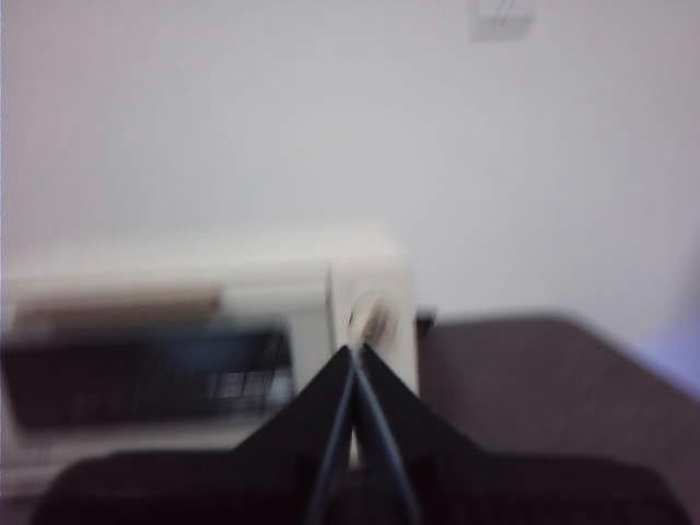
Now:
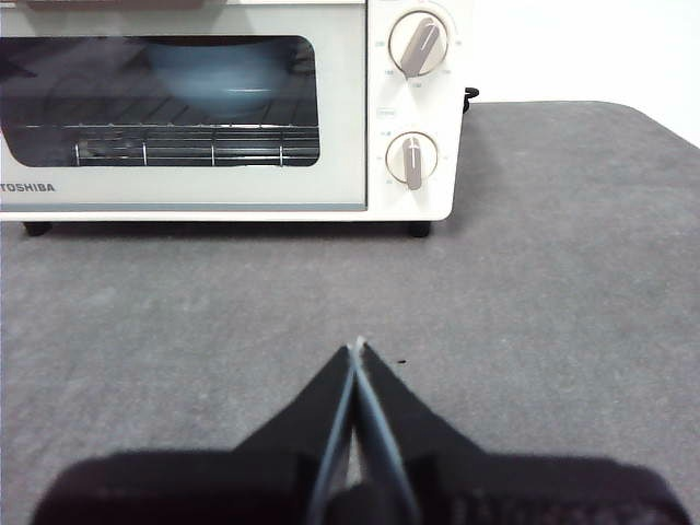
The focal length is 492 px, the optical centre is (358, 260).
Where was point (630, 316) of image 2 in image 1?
out of view
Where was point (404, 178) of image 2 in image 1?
hidden
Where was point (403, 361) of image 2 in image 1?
out of view
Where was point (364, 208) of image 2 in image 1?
hidden
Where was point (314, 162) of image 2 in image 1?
hidden
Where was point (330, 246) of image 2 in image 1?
hidden
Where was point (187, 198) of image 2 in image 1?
hidden
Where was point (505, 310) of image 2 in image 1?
out of view
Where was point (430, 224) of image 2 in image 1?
hidden
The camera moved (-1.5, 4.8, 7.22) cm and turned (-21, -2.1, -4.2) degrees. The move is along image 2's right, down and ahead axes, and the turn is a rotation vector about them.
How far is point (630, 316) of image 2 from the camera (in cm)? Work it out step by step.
Match in image 1: out of view, so can't triangulate
Depth by eye ≈ 32.5 cm
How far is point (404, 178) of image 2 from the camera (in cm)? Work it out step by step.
Match in image 1: hidden, so can't triangulate
Depth by eye ≈ 35.4 cm
